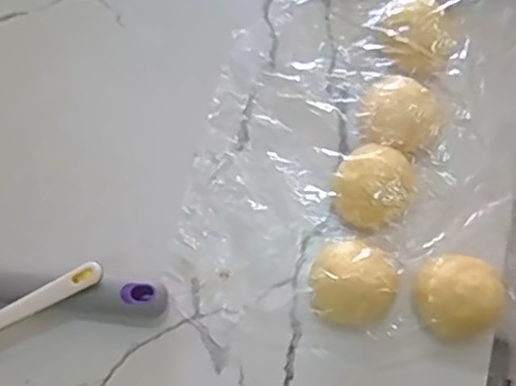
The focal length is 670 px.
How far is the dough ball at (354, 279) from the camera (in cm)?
48.5
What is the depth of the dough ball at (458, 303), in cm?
48.3
